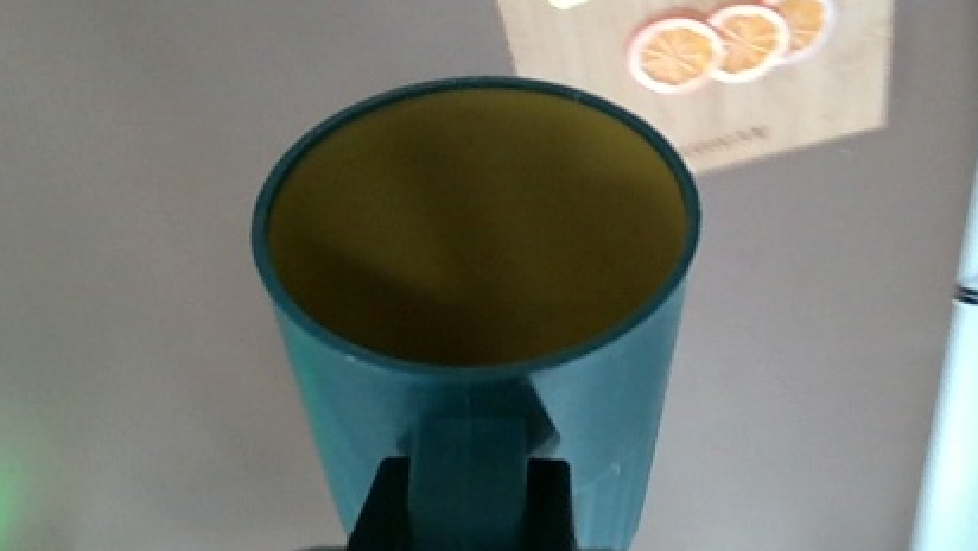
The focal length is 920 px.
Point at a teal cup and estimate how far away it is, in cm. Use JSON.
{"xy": [471, 243], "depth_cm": 20.6}
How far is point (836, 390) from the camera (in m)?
0.896
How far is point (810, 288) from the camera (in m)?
0.778
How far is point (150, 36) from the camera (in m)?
0.532
